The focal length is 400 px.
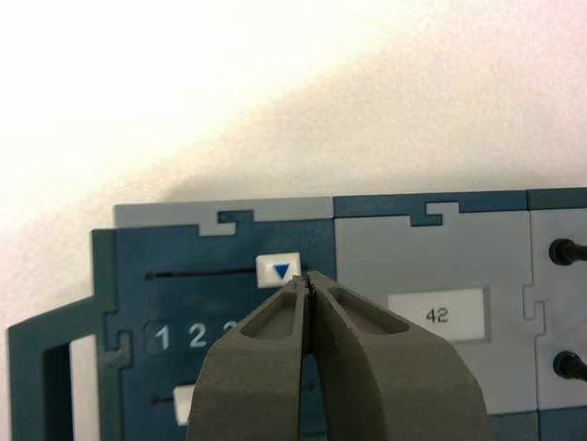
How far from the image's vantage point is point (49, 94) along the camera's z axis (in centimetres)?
25.0

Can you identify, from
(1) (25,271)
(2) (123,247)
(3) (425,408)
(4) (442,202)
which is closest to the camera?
(3) (425,408)

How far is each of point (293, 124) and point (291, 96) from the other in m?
0.020

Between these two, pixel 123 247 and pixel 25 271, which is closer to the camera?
pixel 123 247

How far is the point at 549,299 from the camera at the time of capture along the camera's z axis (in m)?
0.199

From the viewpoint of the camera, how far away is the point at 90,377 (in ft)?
0.821

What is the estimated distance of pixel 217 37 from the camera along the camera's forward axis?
26.5cm

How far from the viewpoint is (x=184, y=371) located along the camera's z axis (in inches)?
6.86

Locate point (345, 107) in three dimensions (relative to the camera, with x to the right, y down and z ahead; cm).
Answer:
(3.6, -7.8, 27.7)

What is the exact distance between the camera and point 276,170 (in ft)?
0.886

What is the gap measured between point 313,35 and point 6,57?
20.0 cm

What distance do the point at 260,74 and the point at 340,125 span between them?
0.211 ft

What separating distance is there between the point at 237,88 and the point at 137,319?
0.166 meters

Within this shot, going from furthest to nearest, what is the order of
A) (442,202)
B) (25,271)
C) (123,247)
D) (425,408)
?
(25,271) > (442,202) > (123,247) > (425,408)

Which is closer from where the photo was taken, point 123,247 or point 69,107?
point 123,247

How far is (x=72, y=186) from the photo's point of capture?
0.827ft

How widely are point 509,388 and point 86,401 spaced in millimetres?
248

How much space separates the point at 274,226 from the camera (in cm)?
18.1

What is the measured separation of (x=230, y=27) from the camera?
10.49 inches

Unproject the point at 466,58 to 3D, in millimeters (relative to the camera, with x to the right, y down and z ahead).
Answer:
(124, -117, 289)

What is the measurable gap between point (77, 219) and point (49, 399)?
0.392 ft

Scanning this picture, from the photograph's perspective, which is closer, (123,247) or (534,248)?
(123,247)

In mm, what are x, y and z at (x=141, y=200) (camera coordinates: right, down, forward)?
(-100, -13, 258)
